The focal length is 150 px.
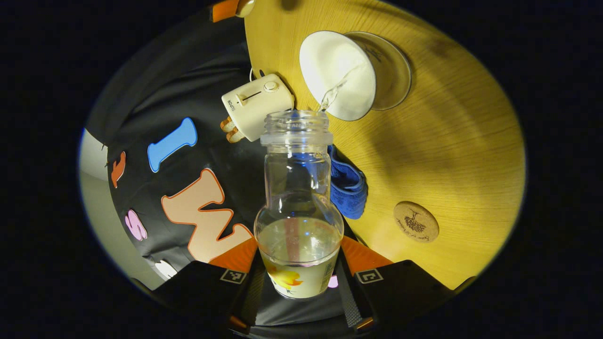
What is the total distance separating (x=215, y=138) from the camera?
21.26 inches

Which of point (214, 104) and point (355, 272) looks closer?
point (355, 272)

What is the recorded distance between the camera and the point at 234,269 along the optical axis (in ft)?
0.230

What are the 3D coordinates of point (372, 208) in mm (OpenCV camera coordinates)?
(192, 113, 380)

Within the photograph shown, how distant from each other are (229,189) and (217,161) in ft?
0.444

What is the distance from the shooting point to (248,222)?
527mm

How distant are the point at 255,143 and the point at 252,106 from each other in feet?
0.820

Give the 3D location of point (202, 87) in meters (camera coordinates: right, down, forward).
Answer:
(-0.498, -0.477, 0.504)

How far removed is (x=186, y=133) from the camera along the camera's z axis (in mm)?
498

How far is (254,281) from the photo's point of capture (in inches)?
2.66

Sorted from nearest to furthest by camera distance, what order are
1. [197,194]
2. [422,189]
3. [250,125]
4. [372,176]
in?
[422,189], [372,176], [250,125], [197,194]

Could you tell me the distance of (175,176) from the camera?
1.528ft

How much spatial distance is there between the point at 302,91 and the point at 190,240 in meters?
0.717

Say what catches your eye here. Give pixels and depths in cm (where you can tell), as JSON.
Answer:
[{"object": "bottle", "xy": [299, 207], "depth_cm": 8.8}, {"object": "cup", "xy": [339, 75]}, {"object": "coaster", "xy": [415, 221], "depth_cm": 22.0}, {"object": "table", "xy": [447, 155]}]

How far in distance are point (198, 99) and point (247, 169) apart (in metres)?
0.473

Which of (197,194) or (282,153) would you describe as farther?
(197,194)

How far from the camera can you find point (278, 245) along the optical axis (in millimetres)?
84

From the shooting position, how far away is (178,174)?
1.546ft
